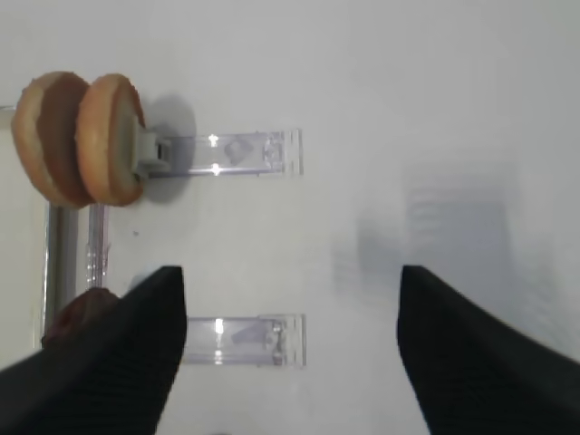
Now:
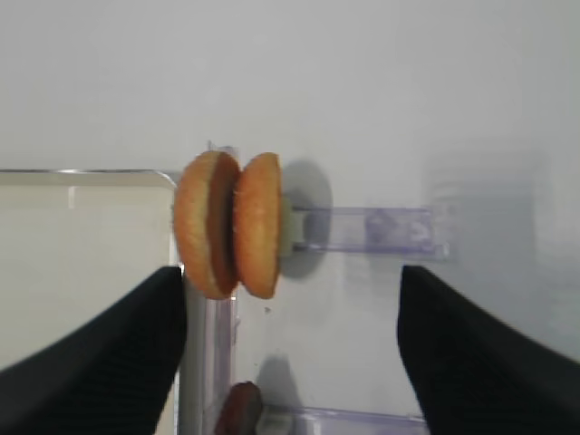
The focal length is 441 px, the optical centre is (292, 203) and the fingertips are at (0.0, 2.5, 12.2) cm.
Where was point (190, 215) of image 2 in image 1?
[24, 115]
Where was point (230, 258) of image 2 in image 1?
[75, 167]
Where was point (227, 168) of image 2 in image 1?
[71, 84]
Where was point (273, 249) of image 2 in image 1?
[105, 150]
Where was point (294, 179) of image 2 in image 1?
[162, 114]
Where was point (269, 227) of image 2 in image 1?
[101, 129]
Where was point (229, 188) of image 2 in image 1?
[74, 102]
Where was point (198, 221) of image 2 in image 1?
[30, 120]
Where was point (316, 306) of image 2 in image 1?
[181, 226]
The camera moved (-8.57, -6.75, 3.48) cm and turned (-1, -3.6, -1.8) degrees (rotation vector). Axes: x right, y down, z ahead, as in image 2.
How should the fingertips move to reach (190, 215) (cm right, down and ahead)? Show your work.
Same point in image 1: (24, 115)
Lens distortion: small
With the camera's turn undone = (24, 115) rotated by (1, 3.6, 1.8) degrees = (63, 102)
Shift in x = 63 - 190 = -127 px
Pixels from centre = 63 - 292 = -229 px
Depth = (focal length * move right - pixels from centre * move ahead) / shift = (441 * (-8.57) - (-229) * 3.48) / (-127) = (-3779.37 - (-796.92)) / (-127) = -2982.45 / (-127) = 23.5 cm
Right of the camera = (x - centre x) * depth / focal length = (190 - 292) * 23.5 / 441 = -5.4 cm
Down from the camera = (y - centre y) * depth / focal length = (215 - 203) * 23.5 / 441 = 0.6 cm
From the fingertips = (right, down, depth) - fingertips = (-5.4, 0.6, 23.5) - (0.0, 2.5, 12.2) = (-5.4, -1.9, 11.3) cm
Would closing now pinch that exact spot? no
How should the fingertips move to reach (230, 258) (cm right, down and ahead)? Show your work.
Same point in image 1: (75, 167)
Lens distortion: small
With the camera's turn undone = (75, 167) rotated by (1, 3.6, 1.8) degrees = (109, 154)
Shift in x = 109 - 230 = -121 px
Pixels from centre = 109 - 292 = -183 px
Depth = (focal length * move right - pixels from centre * move ahead) / shift = (441 * (-8.57) - (-183) * 3.48) / (-121) = (-3779.37 - (-636.84)) / (-121) = -3142.53 / (-121) = 26.0 cm
Right of the camera = (x - centre x) * depth / focal length = (230 - 292) * 26.0 / 441 = -3.7 cm
Down from the camera = (y - centre y) * depth / focal length = (258 - 203) * 26.0 / 441 = 3.2 cm
From the fingertips = (right, down, depth) - fingertips = (-3.7, 3.2, 26.0) - (0.0, 2.5, 12.2) = (-3.7, 0.7, 13.8) cm
Would closing now pinch that exact spot? no
